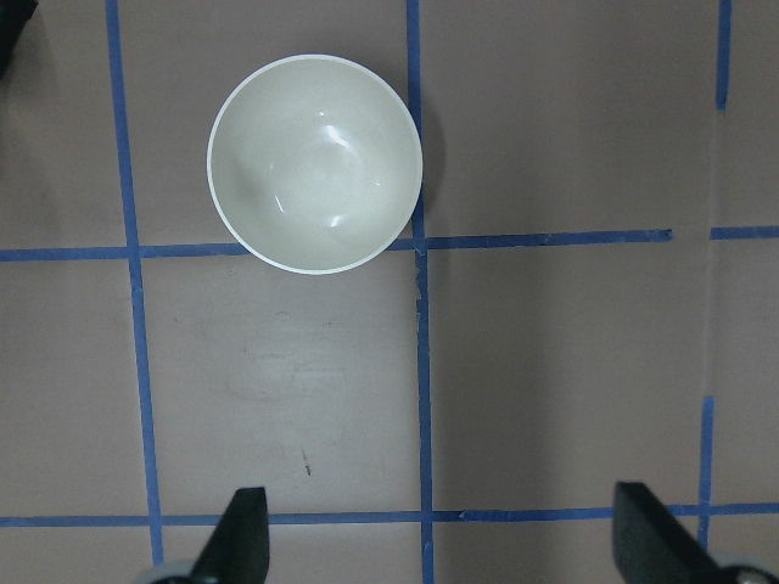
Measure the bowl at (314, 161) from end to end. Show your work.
Actual size: about 15.7 cm
Edges: (314, 55), (314, 273)
Size in pixels = 273 - 55 = 218 px
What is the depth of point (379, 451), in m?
0.504
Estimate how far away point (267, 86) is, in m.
0.414
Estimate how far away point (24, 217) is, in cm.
47.9
